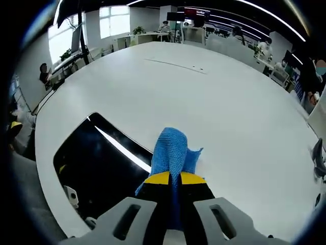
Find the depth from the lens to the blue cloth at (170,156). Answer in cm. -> About 11.1 cm.
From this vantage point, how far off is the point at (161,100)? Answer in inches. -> About 8.7 in.
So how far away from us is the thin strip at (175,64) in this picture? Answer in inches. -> About 14.5 in.
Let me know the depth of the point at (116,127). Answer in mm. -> About 170 mm.
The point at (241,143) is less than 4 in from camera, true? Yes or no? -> No.
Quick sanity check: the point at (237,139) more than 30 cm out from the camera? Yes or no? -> No.
